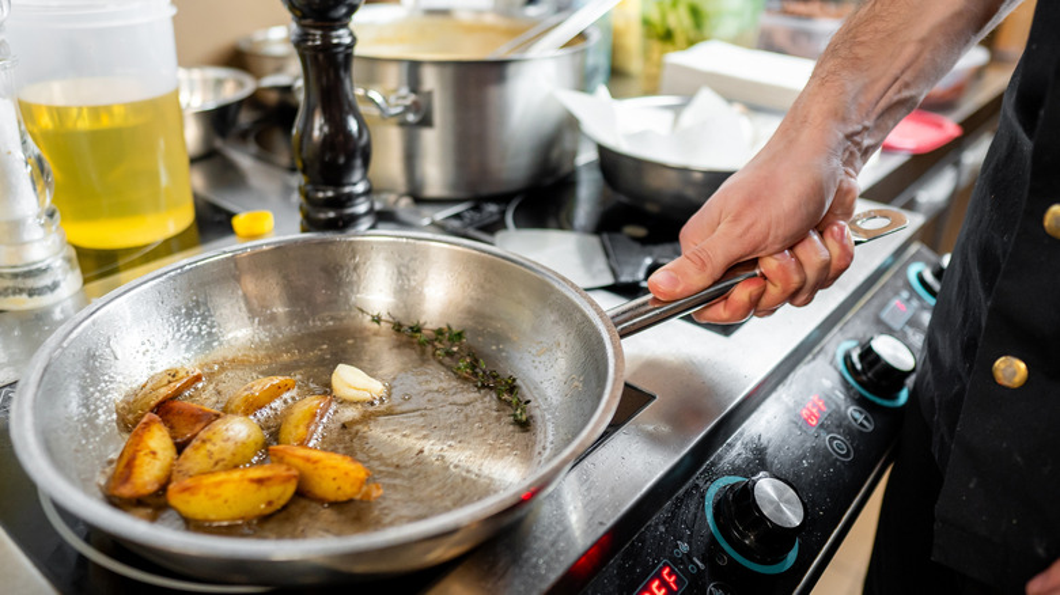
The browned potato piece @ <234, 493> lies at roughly 44.2 cm from the camera.
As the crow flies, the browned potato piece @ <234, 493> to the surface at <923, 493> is 42.7 cm.
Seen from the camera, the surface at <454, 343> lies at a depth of 58.6 cm.
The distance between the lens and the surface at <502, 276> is 58.8 cm.
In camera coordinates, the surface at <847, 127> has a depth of 61.7 cm.
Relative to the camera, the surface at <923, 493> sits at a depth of 62.8 cm.
